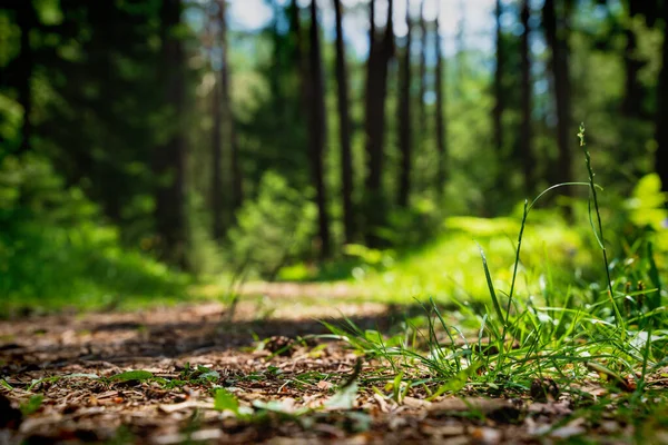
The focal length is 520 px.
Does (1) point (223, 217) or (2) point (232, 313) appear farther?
(1) point (223, 217)

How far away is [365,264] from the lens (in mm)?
10625

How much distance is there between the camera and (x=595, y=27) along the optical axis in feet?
54.2

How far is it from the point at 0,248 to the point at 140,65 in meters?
5.87

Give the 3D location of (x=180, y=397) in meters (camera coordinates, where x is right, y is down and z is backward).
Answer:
(-0.44, 0.50, -1.51)

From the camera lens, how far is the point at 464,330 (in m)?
2.54

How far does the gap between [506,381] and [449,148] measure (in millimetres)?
26082

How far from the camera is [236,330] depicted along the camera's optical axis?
10.4ft

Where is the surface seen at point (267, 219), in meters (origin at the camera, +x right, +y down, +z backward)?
(-1.66, -0.07, -13.17)

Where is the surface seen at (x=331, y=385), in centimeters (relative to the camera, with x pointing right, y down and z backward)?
(-1, 51, -165)

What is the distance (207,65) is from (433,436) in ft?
47.5

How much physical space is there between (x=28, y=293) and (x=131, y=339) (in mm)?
3279

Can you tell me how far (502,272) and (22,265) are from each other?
5171 mm

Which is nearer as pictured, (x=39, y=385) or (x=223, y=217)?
(x=39, y=385)

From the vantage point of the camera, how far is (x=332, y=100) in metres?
30.6

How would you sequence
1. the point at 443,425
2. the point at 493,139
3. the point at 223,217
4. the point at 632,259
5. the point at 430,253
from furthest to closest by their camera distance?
the point at 223,217
the point at 493,139
the point at 430,253
the point at 632,259
the point at 443,425

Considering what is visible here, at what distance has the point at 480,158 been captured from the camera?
14.2 metres

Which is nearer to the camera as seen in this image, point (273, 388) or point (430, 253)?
point (273, 388)

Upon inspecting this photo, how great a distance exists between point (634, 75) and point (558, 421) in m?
18.6

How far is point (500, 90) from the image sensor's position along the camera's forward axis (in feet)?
63.2

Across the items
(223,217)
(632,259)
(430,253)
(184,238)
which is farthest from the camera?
(223,217)

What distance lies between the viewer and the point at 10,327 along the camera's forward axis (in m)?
3.75

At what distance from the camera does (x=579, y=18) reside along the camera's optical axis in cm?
2272
